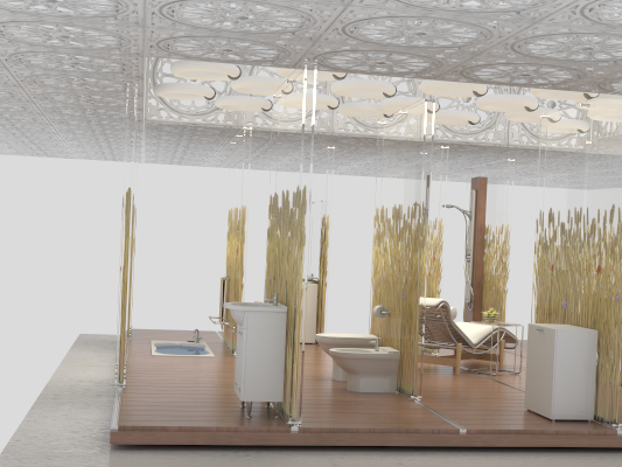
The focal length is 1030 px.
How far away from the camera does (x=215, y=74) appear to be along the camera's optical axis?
1103 centimetres

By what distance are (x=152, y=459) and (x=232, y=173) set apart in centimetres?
652

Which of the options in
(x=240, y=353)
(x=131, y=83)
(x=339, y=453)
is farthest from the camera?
(x=131, y=83)

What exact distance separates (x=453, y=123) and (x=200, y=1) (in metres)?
7.61

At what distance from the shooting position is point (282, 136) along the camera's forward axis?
27.4 ft

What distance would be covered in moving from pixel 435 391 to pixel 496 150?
6.06 meters

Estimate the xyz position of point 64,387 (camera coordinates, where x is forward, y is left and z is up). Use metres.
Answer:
(10.01, 2.36, -1.48)

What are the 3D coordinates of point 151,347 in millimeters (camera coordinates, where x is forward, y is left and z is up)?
(12460, 1913, -1367)

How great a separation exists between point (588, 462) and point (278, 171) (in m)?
3.36

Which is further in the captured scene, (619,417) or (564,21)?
(619,417)

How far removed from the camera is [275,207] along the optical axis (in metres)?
8.59

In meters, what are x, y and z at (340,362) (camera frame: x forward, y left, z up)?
(9.28, -0.26, -1.16)

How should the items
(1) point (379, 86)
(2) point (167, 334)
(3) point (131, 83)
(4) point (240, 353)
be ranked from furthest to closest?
(2) point (167, 334) → (1) point (379, 86) → (3) point (131, 83) → (4) point (240, 353)

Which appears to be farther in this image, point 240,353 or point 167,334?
point 167,334

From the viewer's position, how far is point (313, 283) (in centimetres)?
1391

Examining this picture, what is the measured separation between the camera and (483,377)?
1075 cm

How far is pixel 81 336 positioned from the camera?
49.7 ft

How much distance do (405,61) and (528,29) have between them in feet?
5.09

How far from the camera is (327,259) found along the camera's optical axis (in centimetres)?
1360

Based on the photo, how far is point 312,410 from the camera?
26.7 ft

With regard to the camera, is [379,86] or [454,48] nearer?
[454,48]

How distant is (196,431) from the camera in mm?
7197

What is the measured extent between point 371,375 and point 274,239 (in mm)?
1663
